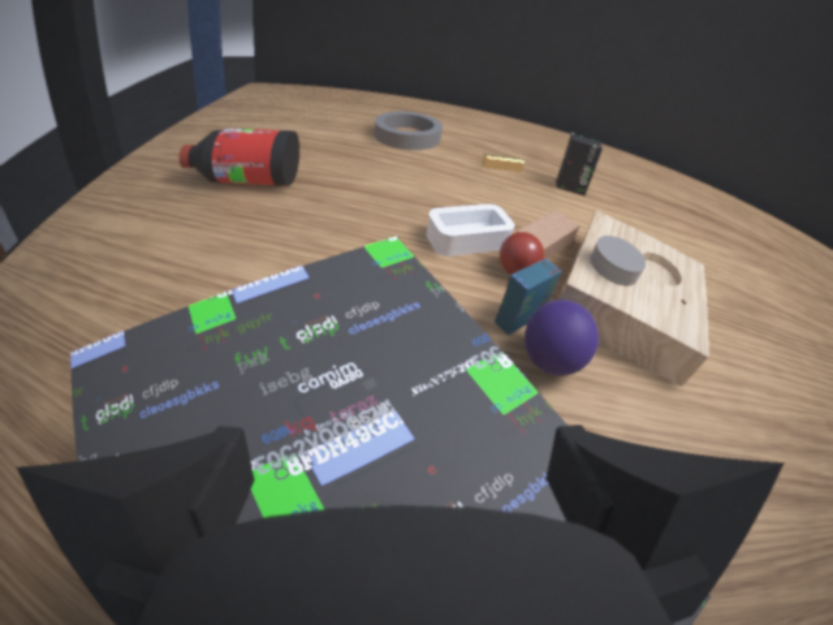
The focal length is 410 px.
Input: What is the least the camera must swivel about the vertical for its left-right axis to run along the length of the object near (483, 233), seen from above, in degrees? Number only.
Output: 19
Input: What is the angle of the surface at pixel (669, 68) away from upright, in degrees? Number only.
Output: 0
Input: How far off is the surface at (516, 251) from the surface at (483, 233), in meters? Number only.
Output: 0.04
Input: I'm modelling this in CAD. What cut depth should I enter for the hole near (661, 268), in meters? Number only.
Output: 0.01
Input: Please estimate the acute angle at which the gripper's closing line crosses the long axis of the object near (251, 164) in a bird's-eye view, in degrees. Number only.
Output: 5
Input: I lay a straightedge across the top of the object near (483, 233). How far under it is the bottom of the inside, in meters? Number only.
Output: 0.02
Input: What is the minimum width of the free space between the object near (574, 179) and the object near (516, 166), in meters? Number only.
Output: 0.05
